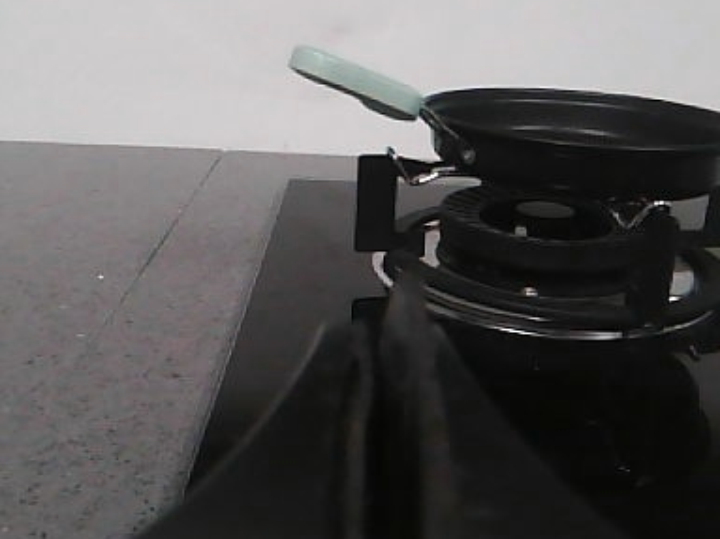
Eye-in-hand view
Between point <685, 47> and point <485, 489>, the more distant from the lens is point <685, 47>.
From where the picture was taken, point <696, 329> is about 0.427 meters away.
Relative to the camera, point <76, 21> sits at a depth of 0.712 meters.
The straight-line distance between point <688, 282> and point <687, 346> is 0.062 meters.
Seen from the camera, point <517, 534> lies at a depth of 0.071 meters.
